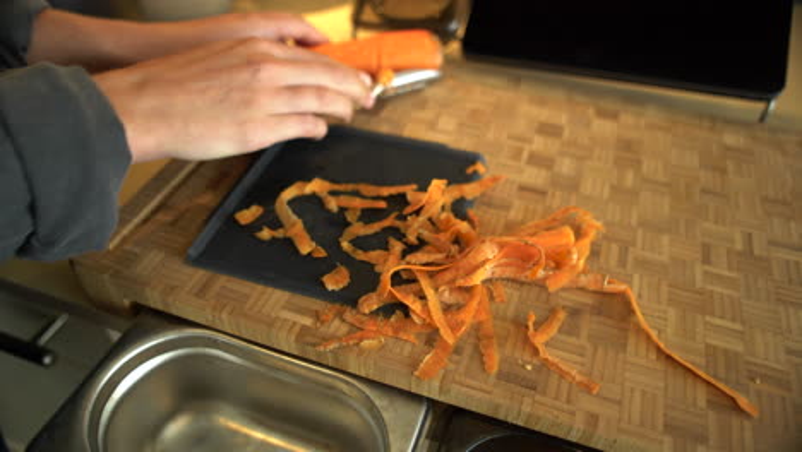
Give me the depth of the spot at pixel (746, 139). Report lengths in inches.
27.6
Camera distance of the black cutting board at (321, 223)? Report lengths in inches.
24.8
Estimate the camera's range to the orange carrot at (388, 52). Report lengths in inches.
29.2
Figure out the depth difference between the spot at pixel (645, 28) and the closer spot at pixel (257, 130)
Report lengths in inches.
5.0
